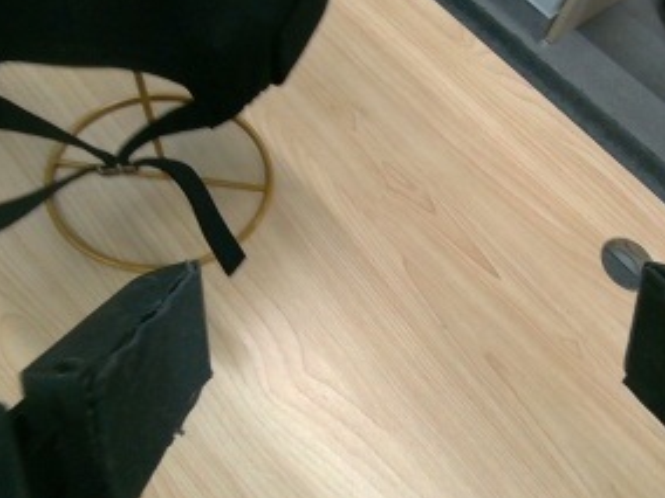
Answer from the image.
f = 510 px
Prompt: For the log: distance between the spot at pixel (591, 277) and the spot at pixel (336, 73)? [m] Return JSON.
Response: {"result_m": 0.281}

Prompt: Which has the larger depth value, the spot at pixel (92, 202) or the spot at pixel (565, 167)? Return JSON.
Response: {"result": "spot at pixel (565, 167)"}

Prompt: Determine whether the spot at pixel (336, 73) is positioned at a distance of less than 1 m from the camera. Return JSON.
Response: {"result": true}

